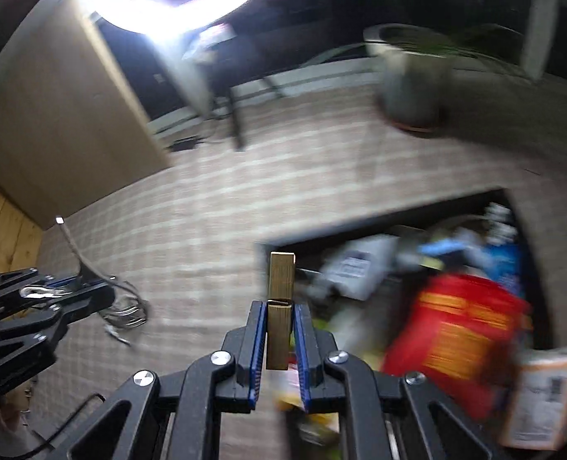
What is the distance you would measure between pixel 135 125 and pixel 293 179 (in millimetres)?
312

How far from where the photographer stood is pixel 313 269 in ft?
0.979

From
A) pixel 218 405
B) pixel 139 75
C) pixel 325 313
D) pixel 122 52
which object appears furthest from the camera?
pixel 139 75

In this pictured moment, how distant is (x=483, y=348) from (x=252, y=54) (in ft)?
1.921

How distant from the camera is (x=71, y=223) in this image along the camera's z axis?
50.3cm

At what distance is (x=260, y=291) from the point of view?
0.311 m

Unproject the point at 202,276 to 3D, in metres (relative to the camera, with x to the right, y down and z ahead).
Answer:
(-0.114, 0.065, 0.341)

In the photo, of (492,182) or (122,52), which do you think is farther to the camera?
(122,52)

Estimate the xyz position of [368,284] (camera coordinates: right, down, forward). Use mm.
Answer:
(77, 49, 218)

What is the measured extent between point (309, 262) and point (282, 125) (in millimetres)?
266

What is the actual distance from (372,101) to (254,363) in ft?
1.582

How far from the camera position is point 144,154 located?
43.9 cm

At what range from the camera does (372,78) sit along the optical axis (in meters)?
0.447

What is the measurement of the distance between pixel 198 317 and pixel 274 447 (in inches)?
7.79

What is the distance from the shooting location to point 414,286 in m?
0.210

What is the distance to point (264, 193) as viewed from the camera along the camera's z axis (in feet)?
1.236

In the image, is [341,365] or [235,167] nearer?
[341,365]

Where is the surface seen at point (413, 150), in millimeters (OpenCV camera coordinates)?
(203, -126, 350)

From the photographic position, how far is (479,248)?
22.6 cm

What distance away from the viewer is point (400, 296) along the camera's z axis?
205 millimetres

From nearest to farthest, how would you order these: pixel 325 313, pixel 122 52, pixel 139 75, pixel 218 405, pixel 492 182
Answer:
pixel 218 405, pixel 325 313, pixel 492 182, pixel 122 52, pixel 139 75

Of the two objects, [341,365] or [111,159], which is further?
[111,159]

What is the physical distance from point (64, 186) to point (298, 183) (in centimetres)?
57.6
